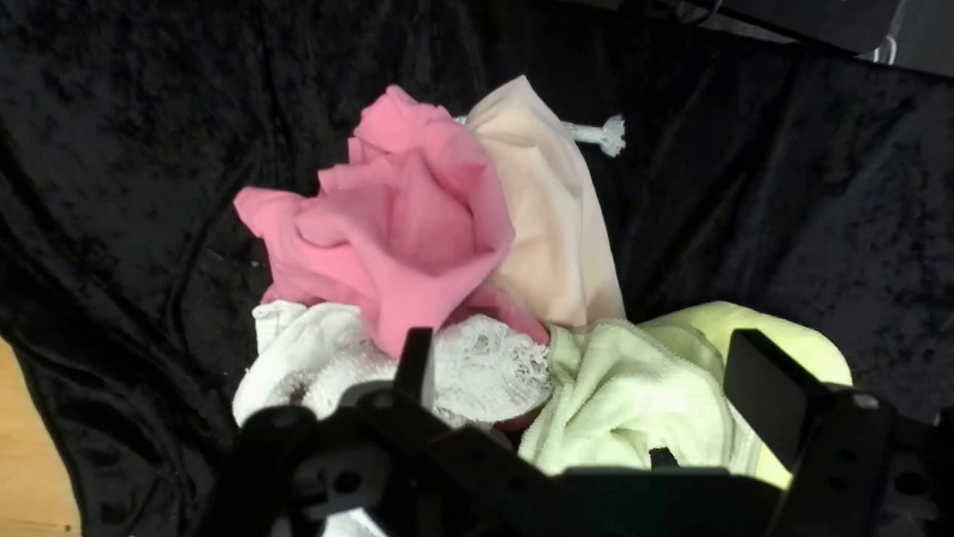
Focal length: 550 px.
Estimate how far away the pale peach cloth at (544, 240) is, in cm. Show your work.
Physical size ≈ 15.7 cm
Edges: (508, 83), (565, 326)
Size in pixels = √((565 − 508)² + (326 − 83)²) = 250 px
Distance = focal length × physical size ÷ size in pixels = 550 × 15.7 ÷ 250 = 34.5 cm
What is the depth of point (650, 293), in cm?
41.2
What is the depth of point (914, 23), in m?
0.439
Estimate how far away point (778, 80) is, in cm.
38.5
